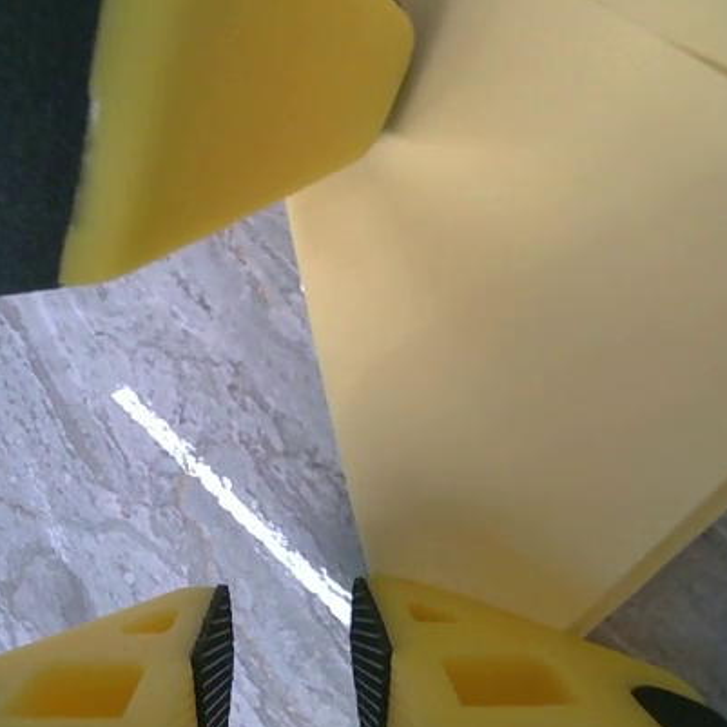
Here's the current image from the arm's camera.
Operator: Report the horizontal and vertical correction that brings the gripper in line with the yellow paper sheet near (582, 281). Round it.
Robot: 1 in to the right, then 2 in up
